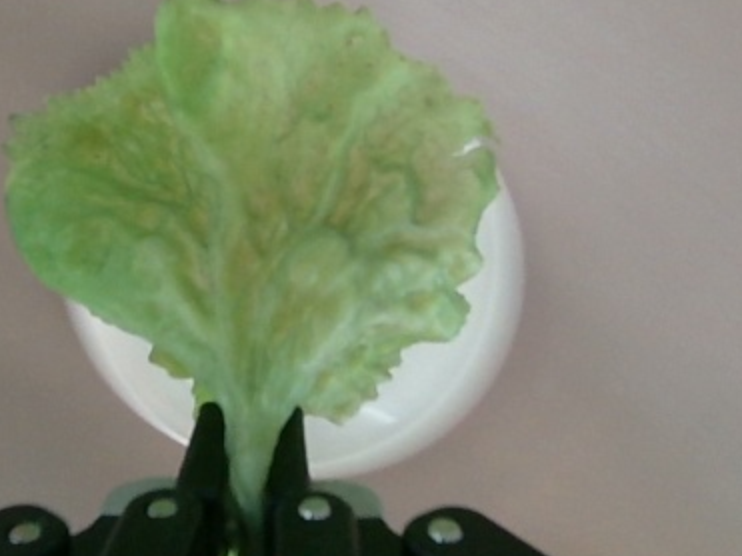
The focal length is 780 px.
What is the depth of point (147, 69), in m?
0.171
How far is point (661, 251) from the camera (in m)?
0.354
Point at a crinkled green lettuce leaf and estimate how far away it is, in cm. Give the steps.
Position in the image: (261, 199)
Edges: (122, 329), (424, 64)
Apparent span = √((424 − 122)² + (329 − 64)²) = 402 px
Real span ≈ 8.6 cm
Depth = focal length × real span / apparent span = 780 × 8.6 / 402 = 16.7 cm
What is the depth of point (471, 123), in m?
0.172
